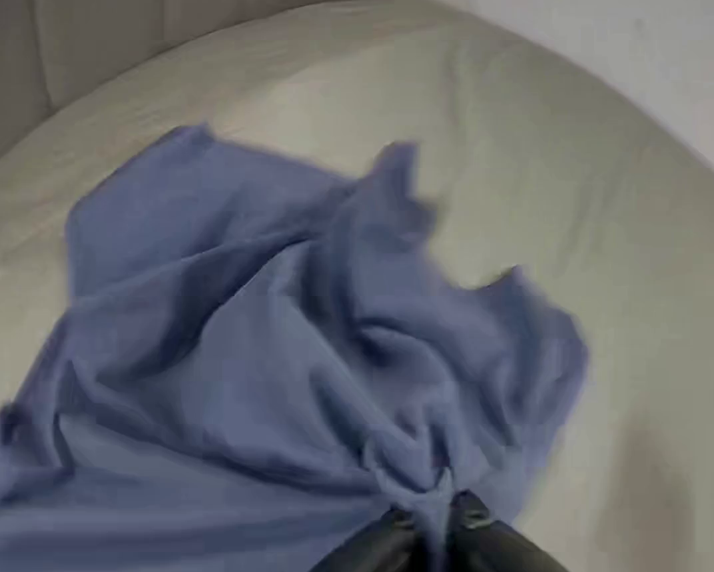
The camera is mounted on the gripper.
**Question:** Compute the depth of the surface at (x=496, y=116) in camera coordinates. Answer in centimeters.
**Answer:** Approx. 41.6 cm

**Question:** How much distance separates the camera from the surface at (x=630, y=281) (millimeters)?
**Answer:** Approx. 292 mm

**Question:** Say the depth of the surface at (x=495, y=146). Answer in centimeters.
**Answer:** Approx. 37.2 cm

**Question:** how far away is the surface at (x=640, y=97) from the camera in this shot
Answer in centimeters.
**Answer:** Approx. 65.2 cm

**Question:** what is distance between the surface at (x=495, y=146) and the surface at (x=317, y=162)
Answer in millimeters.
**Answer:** Approx. 194 mm

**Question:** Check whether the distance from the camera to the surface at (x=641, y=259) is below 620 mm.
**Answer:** Yes

